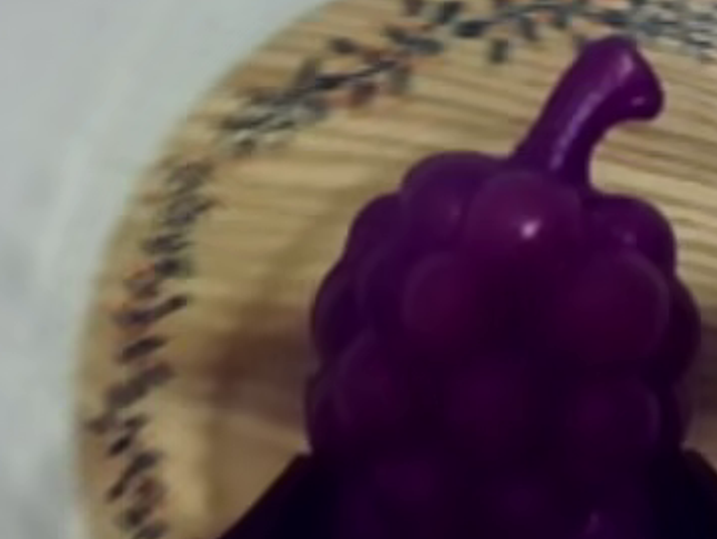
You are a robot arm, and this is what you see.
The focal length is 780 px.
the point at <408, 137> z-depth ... 9.2 in
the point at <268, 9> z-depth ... 9.9 in
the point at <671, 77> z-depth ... 8.1 in
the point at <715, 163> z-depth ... 8.0 in
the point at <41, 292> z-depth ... 11.2 in
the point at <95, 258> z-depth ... 10.9 in
